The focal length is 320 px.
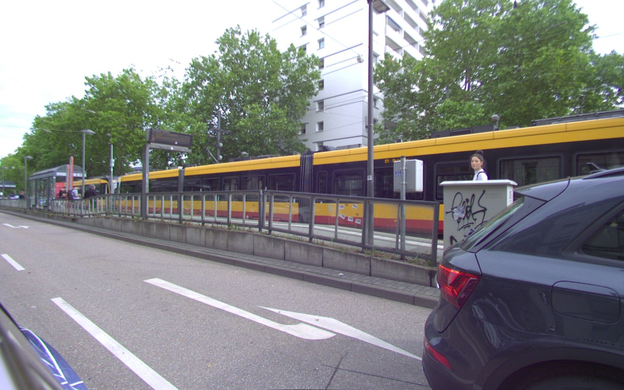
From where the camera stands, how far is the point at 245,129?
38.4m

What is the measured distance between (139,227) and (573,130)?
13294 millimetres

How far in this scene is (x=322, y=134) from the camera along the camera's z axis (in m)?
43.4

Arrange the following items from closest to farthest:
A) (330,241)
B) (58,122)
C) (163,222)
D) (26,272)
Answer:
1. (330,241)
2. (26,272)
3. (163,222)
4. (58,122)

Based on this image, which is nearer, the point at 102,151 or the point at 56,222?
the point at 56,222

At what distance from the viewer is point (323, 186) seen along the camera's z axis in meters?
14.3

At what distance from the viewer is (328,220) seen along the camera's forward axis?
13.3 metres

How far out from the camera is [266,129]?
40.3m

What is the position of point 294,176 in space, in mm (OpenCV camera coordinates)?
(-565, -765, 14515)

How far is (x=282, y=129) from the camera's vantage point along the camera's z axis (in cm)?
3376

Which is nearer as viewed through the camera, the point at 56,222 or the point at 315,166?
the point at 315,166

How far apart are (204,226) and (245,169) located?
27.7 ft

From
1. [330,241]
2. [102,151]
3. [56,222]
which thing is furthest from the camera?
[102,151]

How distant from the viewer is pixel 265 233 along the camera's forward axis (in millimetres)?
7146

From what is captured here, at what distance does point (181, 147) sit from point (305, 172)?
5156mm

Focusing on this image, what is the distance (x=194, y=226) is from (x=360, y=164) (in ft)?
21.5

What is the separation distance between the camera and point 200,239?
8680mm

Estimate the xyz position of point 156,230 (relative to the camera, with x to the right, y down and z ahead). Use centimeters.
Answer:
(-485, 115, 1046)

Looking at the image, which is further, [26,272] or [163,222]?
[163,222]

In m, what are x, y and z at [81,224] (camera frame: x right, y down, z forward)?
(-11.01, 1.43, 15.83)

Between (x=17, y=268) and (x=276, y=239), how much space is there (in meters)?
5.62

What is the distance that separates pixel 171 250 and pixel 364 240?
211 inches

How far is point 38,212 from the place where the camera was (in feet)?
76.5
